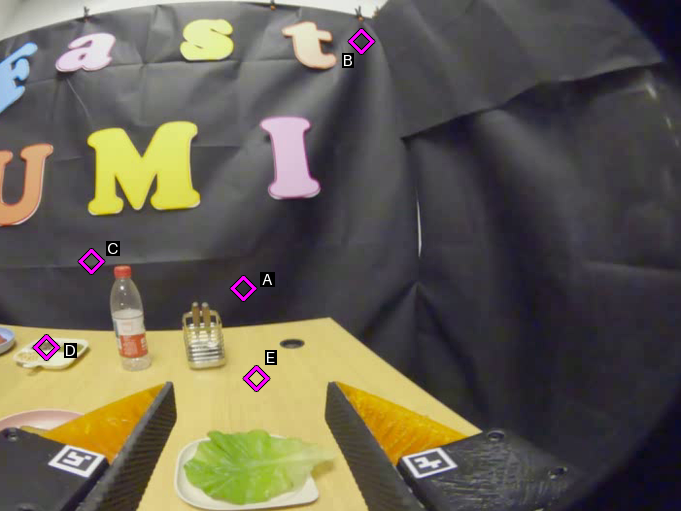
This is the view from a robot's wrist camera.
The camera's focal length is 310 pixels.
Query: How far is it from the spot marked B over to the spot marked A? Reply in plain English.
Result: Around 120.7 cm.
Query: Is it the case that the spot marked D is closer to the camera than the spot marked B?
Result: Yes
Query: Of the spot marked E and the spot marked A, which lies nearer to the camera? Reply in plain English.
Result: The spot marked E is closer to the camera.
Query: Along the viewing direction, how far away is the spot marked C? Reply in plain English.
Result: Its depth is about 71.5 cm.
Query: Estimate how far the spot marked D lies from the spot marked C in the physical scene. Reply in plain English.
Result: Close to 37.5 cm.
